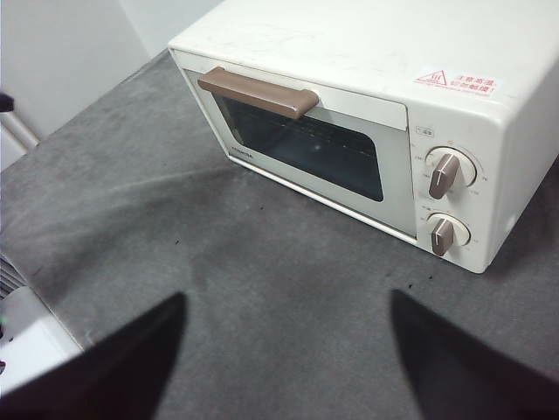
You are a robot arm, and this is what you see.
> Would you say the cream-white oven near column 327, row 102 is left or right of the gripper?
Right, I think.
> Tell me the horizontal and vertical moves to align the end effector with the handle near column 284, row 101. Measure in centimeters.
Correction is 0.2 centimetres to the left and 3.8 centimetres up.
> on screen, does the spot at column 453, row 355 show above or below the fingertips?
In the 2D image, the spot at column 453, row 355 is below the fingertips.
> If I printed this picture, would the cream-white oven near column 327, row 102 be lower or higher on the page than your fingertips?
In the picture, the cream-white oven near column 327, row 102 appears higher than the fingertips.
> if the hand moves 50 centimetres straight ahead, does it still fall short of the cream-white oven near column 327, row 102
No.
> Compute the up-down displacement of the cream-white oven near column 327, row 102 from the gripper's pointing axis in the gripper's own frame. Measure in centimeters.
That's 3.6 centimetres up, gripper frame.
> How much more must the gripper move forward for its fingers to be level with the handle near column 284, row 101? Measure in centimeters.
Still 22.9 centimetres.
